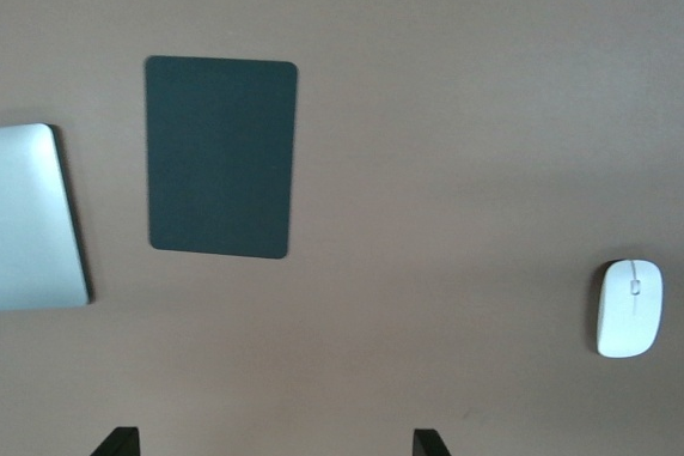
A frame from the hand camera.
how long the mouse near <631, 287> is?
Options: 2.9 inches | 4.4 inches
4.4 inches
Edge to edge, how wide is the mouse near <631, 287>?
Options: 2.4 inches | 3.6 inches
2.4 inches
